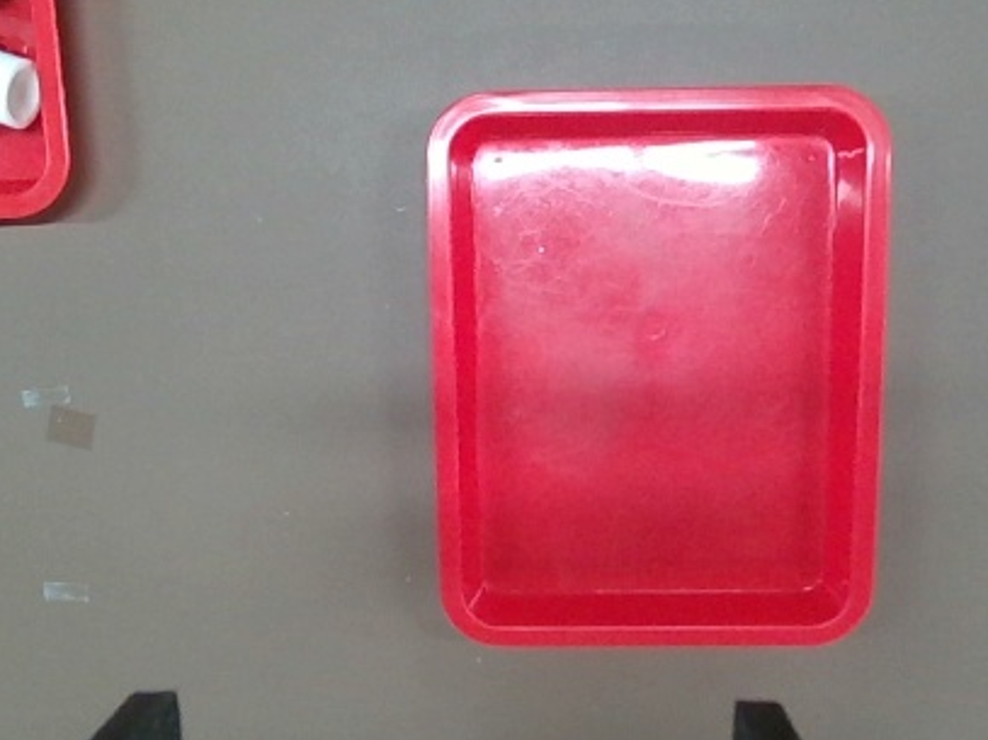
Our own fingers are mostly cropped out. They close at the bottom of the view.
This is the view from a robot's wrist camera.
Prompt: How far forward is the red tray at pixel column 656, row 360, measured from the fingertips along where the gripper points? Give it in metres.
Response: 0.418m ahead.

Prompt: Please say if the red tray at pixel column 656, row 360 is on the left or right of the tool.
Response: The answer is right.

